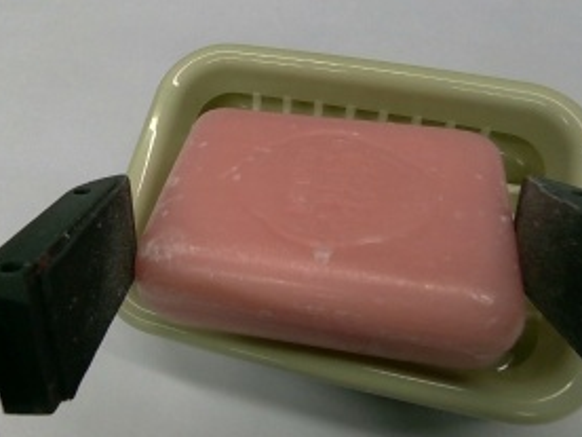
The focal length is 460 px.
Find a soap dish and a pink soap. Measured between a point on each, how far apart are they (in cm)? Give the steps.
Soap dish: pixel (285, 83), depth ~ 13.7 cm
Pink soap: pixel (330, 235), depth ~ 8.2 cm
Difference across the image ~ 4.0 cm
Depth difference = 13.7 - 8.2 = 5.5 cm
Total distance = sqrt(difference across the image**2 + depth difference**2) = sqrt(4.0**2 + 5.5**2) = 6.8 cm
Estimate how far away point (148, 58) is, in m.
0.18
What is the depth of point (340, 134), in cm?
9.5
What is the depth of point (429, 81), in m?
0.13
